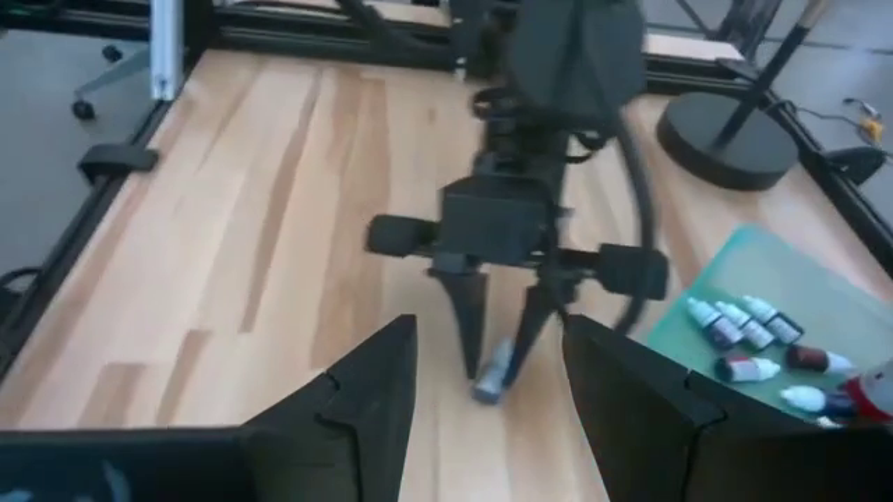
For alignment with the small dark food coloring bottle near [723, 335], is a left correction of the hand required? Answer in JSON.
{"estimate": false}
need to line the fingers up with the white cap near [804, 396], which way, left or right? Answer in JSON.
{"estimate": "right"}
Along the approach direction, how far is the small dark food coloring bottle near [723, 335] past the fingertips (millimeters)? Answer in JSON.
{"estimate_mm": 211}
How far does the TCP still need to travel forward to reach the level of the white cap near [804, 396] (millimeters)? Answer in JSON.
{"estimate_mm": 175}
